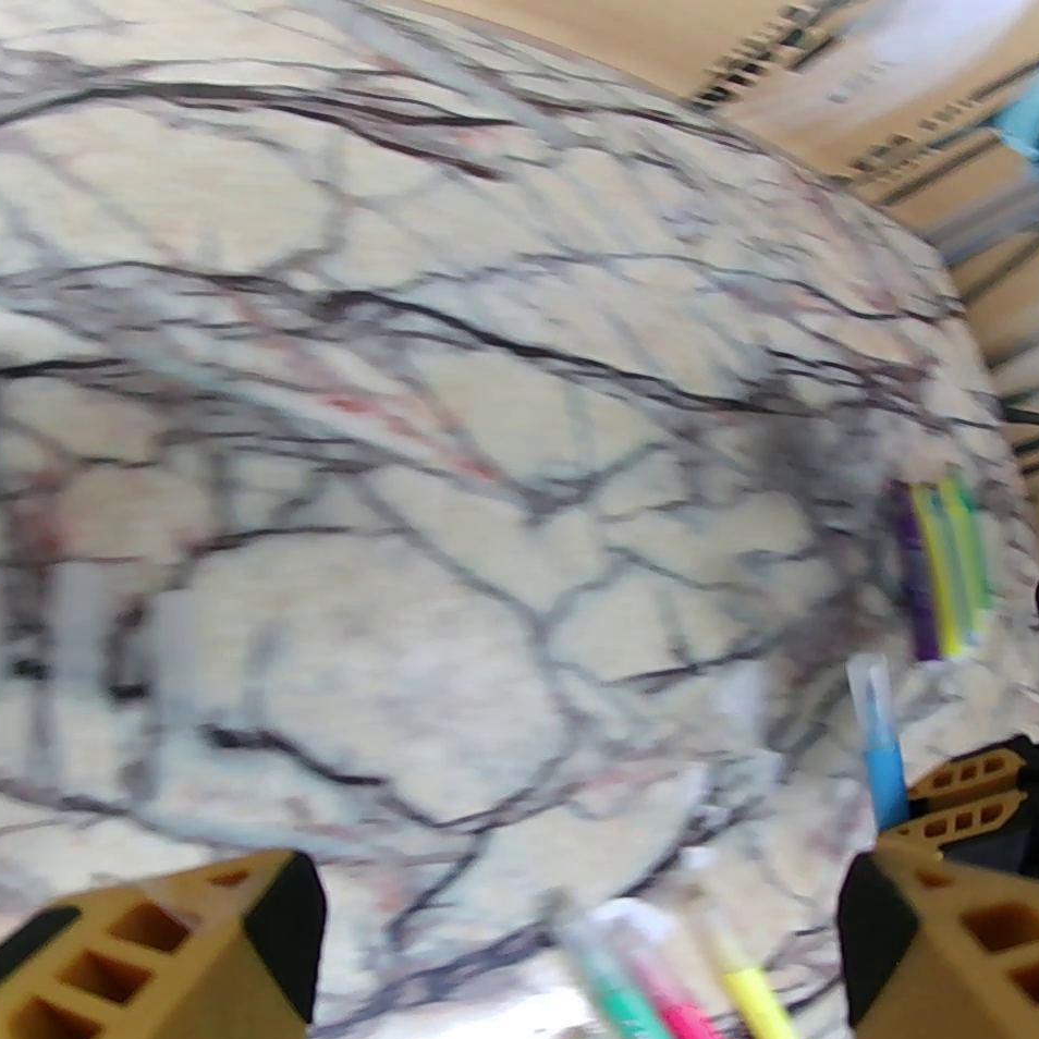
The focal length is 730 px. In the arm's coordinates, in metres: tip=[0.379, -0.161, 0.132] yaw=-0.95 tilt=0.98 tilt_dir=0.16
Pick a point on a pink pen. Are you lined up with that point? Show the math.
Pink pen: pixel (679, 1012)
Where the gripper would land, going straight down: (310, 826)
Offset right in the image ≈ 0.132 m
Offset up in the image ≈ -0.076 m
Image right, in the arm's axes = (cos(yaw), sin(yaw)) = (cos(-0.95), sin(-0.95)) = (0.582, -0.813)
Image up, in the arm's axes = (-sin(yaw), cos(yaw)) = (0.813, 0.582)
Move = offset right × image right + offset up × image up = 0.132 × (0.582, -0.813) + (-0.076) × (0.813, 0.582) = (0.015, -0.152) m
Target = tip + move = (0.379, -0.161) + (0.015, -0.152) = (0.394, -0.313) m
Distance to move = √(0.015² + (-0.152)²) = 0.153 m
Lined up (within 0.02 m)? 0.153 ≥ 0.02, so no
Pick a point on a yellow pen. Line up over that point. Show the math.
Yellow pen: pixel (742, 977)
Where the gripper would land, going straight down: (310, 826)
Offset right in the image ≈ 0.169 m
Offset up in the image ≈ -0.070 m
Image right, in the arm's axes = (cos(yaw), sin(yaw)) = (cos(-0.95), sin(-0.95)) = (0.582, -0.813)
Image up, in the arm's axes = (-sin(yaw), cos(yaw)) = (0.813, 0.582)
Move = offset right × image right + offset up × image up = 0.169 × (0.582, -0.813) + (-0.070) × (0.813, 0.582) = (0.041, -0.178) m
Target = tip + move = (0.379, -0.161) + (0.041, -0.178) = (0.420, -0.339) m
Distance to move = √(0.041² + (-0.178)²) = 0.183 m
Lined up already (within 0.02 m)? 0.183 ≥ 0.02, so no
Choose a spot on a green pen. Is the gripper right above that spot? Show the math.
Green pen: pixel (626, 1009)
Where the gripper would land, going straight down: (310, 826)
Offset right in the image ≈ 0.108 m
Offset up in the image ≈ -0.070 m
Image right, in the arm's axes = (cos(yaw), sin(yaw)) = (cos(-0.95), sin(-0.95)) = (0.582, -0.813)
Image up, in the arm's axes = (-sin(yaw), cos(yaw)) = (0.813, 0.582)
Move = offset right × image right + offset up × image up = 0.108 × (0.582, -0.813) + (-0.070) × (0.813, 0.582) = (0.006, -0.129) m
Target = tip + move = (0.379, -0.161) + (0.006, -0.129) = (0.385, -0.290) m
Distance to move = √(0.006² + (-0.129)²) = 0.129 m
Lined up (within 0.02 m)? 0.129 ≥ 0.02, so no
